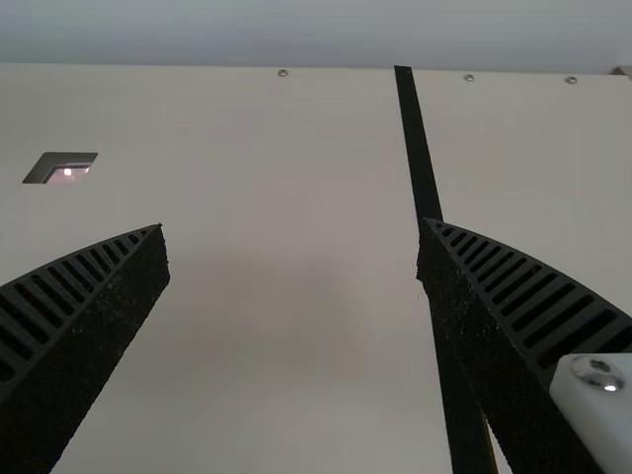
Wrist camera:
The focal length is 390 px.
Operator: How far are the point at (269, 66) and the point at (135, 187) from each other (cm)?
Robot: Approximately 31.3 cm
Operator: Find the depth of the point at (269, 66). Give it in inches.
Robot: Approximately 23.6 in
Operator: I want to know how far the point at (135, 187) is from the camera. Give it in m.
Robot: Approximately 0.399 m
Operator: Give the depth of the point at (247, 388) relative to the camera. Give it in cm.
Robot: Approximately 27.4 cm
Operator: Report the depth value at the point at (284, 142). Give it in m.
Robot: Approximately 0.443 m
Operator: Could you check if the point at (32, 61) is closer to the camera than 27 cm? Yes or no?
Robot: No
